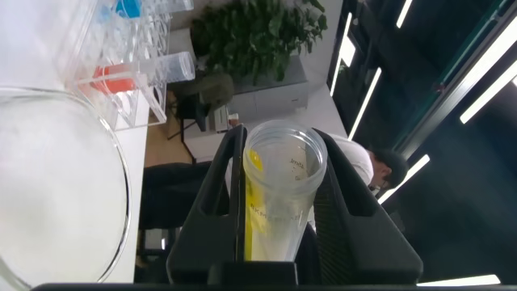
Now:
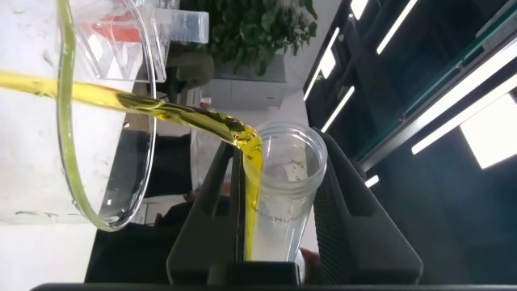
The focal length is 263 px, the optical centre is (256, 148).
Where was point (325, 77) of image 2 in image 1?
[348, 65]
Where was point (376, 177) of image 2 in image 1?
[426, 156]
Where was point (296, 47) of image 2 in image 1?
[309, 44]
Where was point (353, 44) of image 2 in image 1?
[369, 24]
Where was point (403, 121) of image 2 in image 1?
[443, 91]
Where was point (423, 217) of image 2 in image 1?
[492, 189]
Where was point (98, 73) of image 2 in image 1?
[109, 127]
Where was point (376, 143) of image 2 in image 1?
[417, 121]
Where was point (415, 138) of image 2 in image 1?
[461, 106]
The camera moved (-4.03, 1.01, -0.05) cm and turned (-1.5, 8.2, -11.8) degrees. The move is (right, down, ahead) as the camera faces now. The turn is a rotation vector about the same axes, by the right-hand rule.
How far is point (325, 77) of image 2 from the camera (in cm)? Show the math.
In image 1: (348, 65)
Lens distortion: small
Without the rotation = (348, 65) rotated by (1.5, -8.2, 11.8) degrees = (323, 77)
Parallax in x = 323 - 325 = -2 px, too small to triangulate
Estimated depth: about 571.8 cm
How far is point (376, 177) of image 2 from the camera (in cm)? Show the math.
In image 1: (426, 156)
Lens distortion: small
Without the rotation = (426, 156) rotated by (1.5, -8.2, 11.8) degrees = (373, 177)
Parallax in x = 373 - 376 = -3 px, too small to triangulate
Estimated depth: about 441.4 cm
